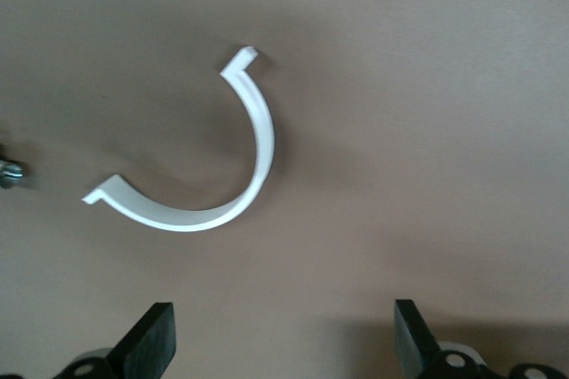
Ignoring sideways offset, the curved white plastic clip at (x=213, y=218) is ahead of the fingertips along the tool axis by 15.7 cm.
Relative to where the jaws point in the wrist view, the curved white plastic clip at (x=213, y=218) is 0.5 cm up.
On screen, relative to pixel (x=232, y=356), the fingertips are higher.
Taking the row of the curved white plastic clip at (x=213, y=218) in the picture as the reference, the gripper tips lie below it.
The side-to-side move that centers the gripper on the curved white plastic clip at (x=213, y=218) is 7.3 cm to the left.
